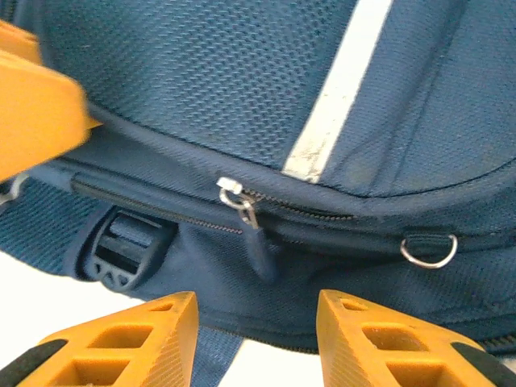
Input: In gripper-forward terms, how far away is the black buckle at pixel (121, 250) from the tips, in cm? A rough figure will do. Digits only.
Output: 5
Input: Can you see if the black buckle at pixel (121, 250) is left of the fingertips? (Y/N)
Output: Y
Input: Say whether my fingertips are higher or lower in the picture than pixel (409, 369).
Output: higher
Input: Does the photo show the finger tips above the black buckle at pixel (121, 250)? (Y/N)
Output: N
